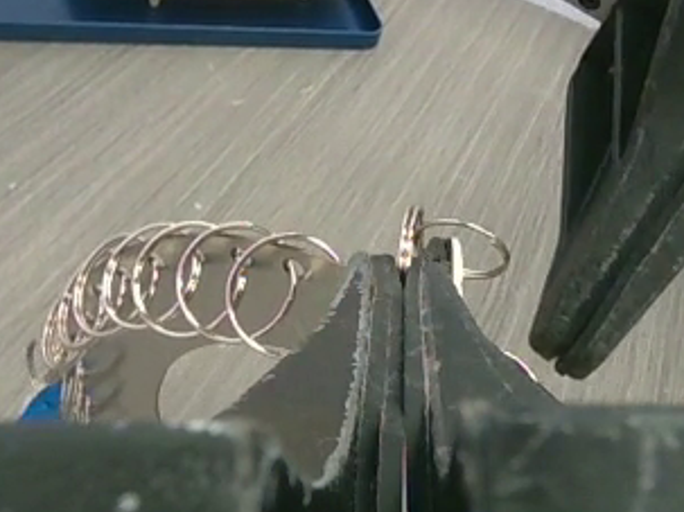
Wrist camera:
Q1. Tell which is farther away: pixel (303,447) or pixel (592,179).
A) pixel (592,179) B) pixel (303,447)
A1. A

Q2. Tell which is farther away: pixel (134,53) or pixel (111,179).
A) pixel (134,53) B) pixel (111,179)
A2. A

Q3. Tell which is farther away: pixel (154,64) or pixel (520,316).
A) pixel (520,316) B) pixel (154,64)
A3. B

